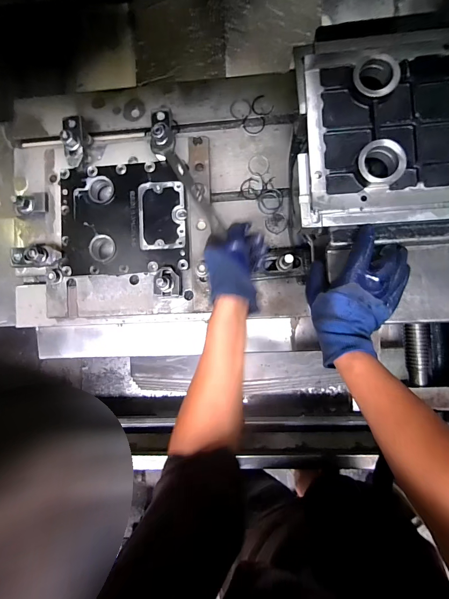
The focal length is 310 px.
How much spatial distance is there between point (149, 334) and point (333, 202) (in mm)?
559

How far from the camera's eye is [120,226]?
59.5cm

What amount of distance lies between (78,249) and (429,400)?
652mm

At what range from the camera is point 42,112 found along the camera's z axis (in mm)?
659

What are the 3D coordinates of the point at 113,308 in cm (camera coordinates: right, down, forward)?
(-21.5, 1.8, 61.0)

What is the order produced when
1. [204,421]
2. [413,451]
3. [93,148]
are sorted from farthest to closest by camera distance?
[93,148]
[204,421]
[413,451]

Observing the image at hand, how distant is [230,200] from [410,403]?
0.478m

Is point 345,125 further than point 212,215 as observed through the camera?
No

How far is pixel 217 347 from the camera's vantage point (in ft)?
1.293

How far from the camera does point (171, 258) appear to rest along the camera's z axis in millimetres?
591

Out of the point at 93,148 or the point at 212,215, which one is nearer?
the point at 212,215

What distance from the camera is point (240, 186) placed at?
627 mm

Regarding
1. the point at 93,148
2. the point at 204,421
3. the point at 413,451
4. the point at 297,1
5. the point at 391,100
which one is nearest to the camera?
the point at 413,451

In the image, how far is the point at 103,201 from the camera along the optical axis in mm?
603

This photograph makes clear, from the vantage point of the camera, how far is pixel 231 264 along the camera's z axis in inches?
16.09

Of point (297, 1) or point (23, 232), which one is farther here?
point (297, 1)

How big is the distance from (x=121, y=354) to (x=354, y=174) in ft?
2.114

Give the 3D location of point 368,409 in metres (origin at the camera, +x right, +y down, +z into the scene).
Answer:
(0.154, 0.118, 0.337)

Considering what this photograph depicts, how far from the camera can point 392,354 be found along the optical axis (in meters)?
0.627

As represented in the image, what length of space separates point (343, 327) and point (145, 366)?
0.656 meters

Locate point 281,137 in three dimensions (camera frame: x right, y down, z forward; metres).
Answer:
(0.112, -0.319, 0.619)

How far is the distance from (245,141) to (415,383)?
0.533 m

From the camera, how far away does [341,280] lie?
39.8 cm
